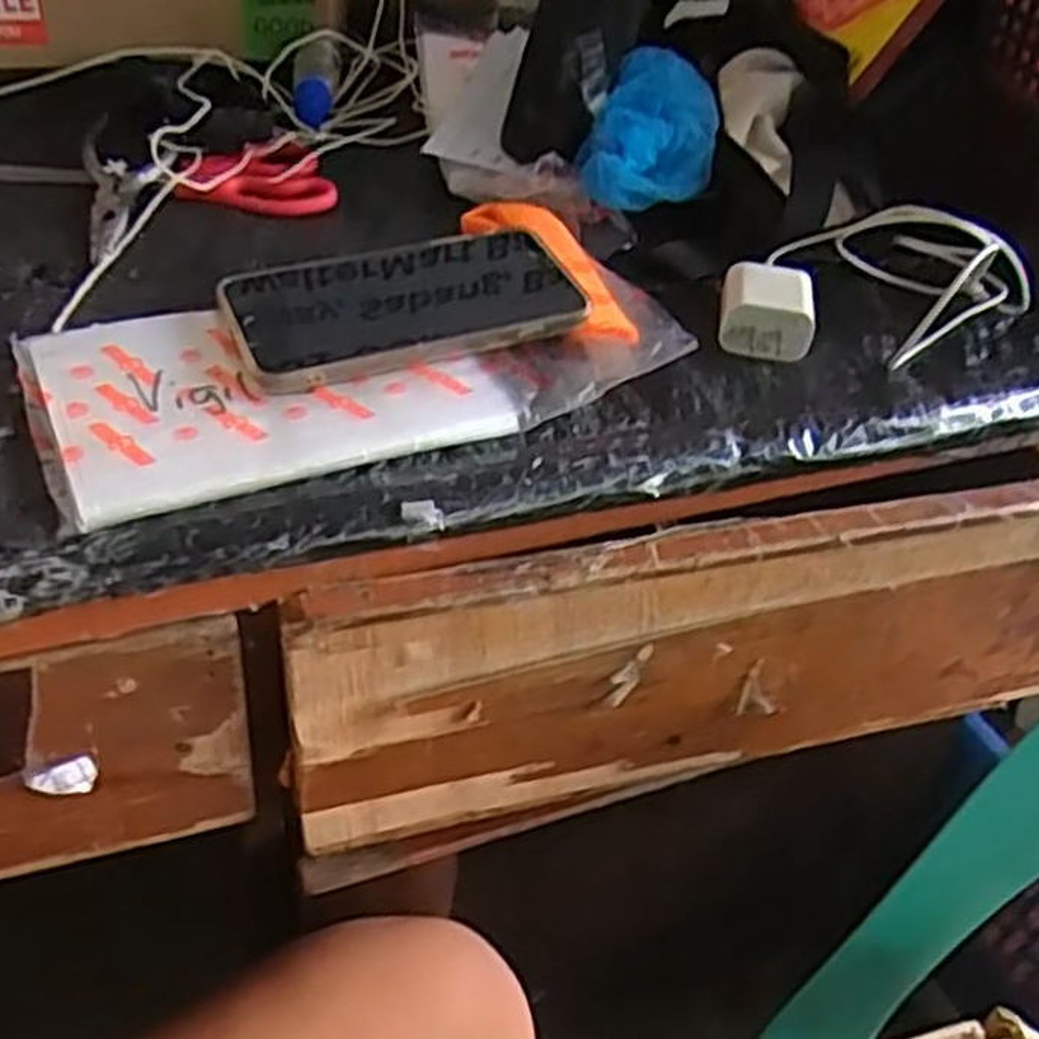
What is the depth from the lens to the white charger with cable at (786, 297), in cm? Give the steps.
Edges: (719, 347), (1013, 245)
Physical size parallel to the image plane ≈ 15.7 cm
Size in the image = sqrt((1013 - 719)^2 + (347 - 245)^2) = 311 px
Focal length ≈ 1030 px
Distance = focal length * physical size / size in the image = 1030 * 15.7 / 311 = 52.0 cm
